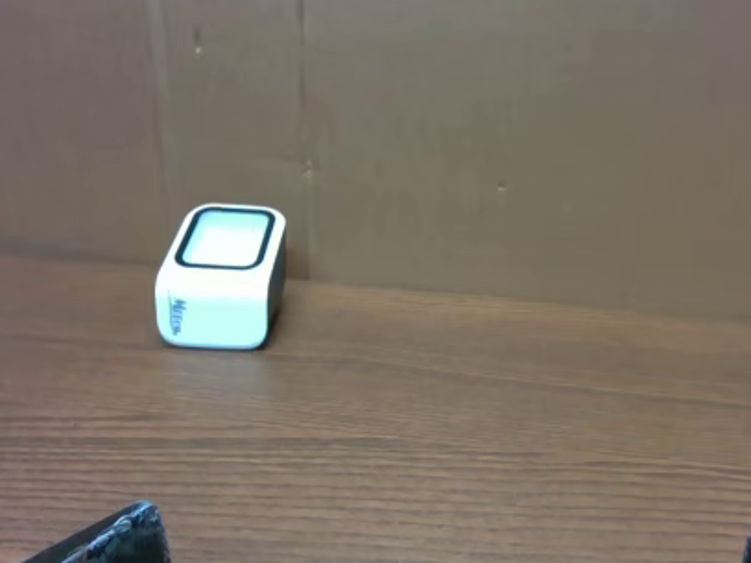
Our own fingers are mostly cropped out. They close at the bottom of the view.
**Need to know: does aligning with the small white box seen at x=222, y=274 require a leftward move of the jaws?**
yep

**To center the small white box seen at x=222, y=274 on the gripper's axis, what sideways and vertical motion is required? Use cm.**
left by 18.7 centimetres; down by 9.6 centimetres

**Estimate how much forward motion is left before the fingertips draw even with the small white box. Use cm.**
37.6 centimetres

